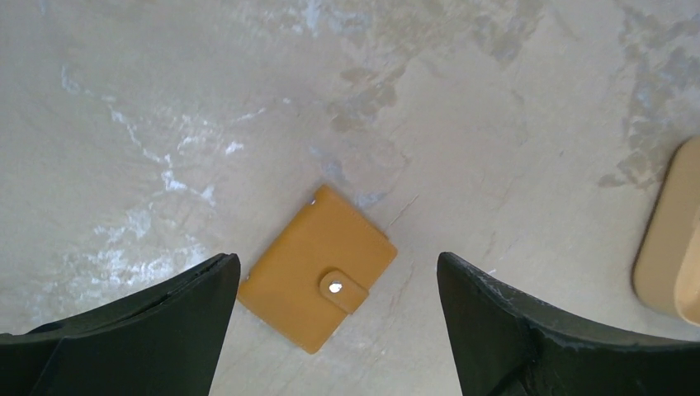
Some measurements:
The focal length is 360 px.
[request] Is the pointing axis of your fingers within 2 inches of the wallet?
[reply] nope
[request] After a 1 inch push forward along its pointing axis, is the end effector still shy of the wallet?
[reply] yep
